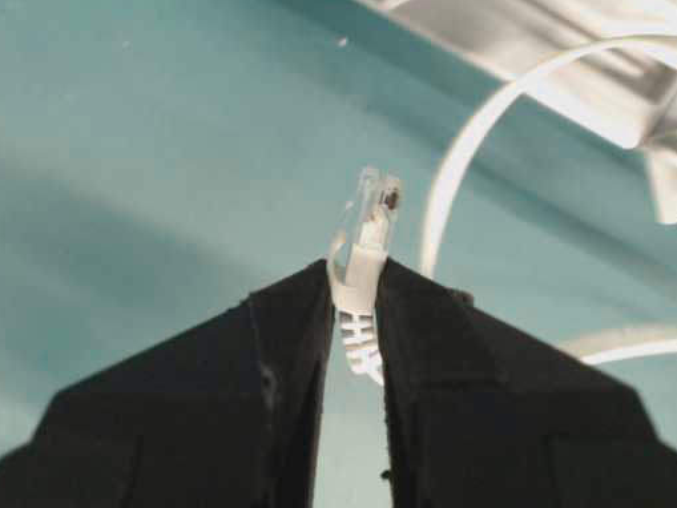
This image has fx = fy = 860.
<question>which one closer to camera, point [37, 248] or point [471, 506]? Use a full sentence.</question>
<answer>Measured from the camera, the closer of point [37, 248] and point [471, 506] is point [471, 506].</answer>
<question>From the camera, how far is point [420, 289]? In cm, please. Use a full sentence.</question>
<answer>Point [420, 289] appears at a camera distance of 12.7 cm.</answer>
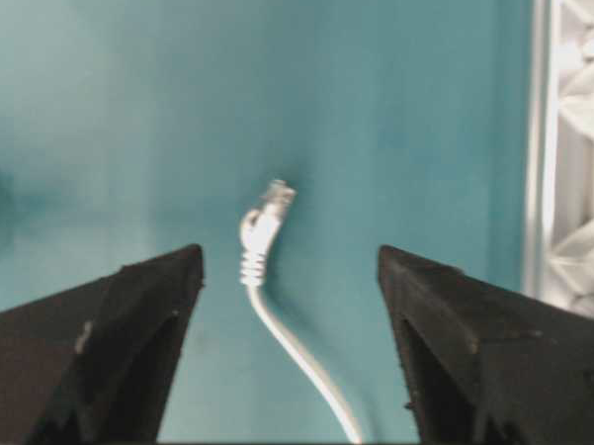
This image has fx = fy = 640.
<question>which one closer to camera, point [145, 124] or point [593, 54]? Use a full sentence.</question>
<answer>Measured from the camera, the closer of point [145, 124] and point [593, 54] is point [593, 54].</answer>
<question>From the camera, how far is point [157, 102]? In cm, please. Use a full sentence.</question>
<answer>Point [157, 102] appears at a camera distance of 24.0 cm.</answer>
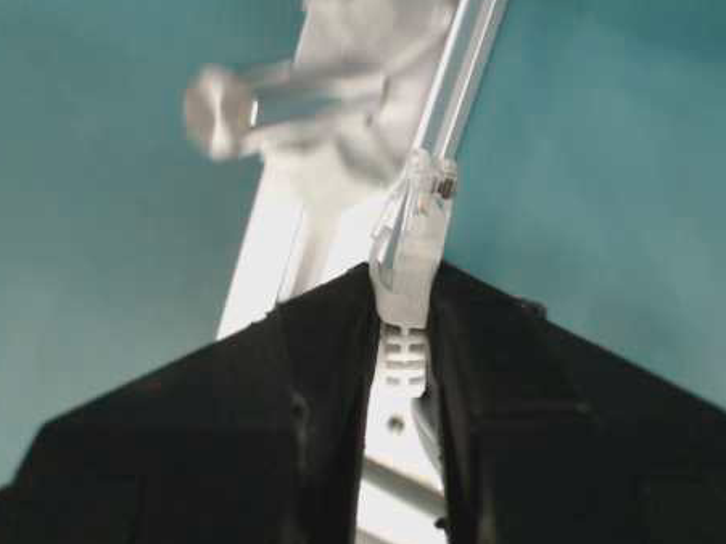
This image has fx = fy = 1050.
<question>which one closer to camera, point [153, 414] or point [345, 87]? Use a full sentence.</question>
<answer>Measured from the camera, the closer of point [153, 414] and point [345, 87] is point [153, 414].</answer>
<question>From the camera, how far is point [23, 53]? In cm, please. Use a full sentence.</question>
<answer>Point [23, 53] appears at a camera distance of 26.6 cm.</answer>
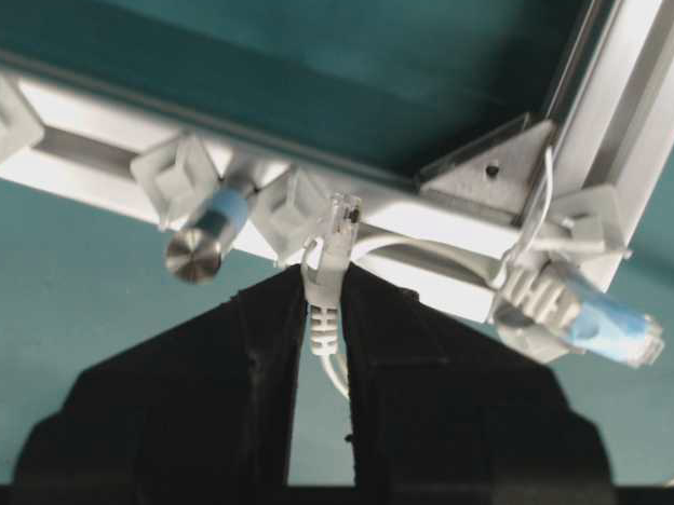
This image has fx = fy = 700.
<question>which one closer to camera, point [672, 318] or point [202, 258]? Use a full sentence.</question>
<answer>Measured from the camera, the closer of point [672, 318] and point [202, 258] is point [202, 258].</answer>
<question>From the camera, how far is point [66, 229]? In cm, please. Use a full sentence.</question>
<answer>Point [66, 229] appears at a camera distance of 23.2 cm.</answer>
